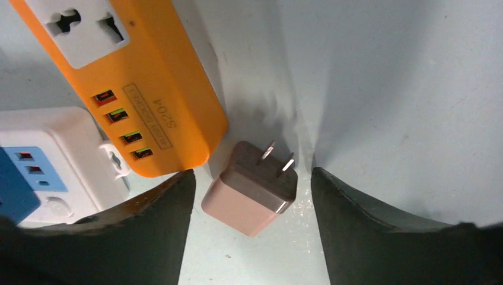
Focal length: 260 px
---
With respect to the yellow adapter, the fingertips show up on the right side of the frame.
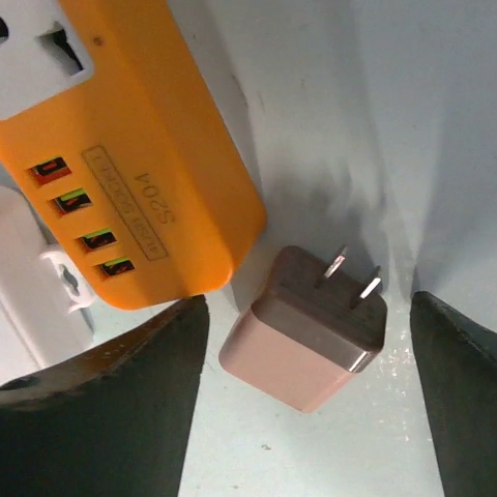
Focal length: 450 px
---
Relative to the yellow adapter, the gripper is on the right.
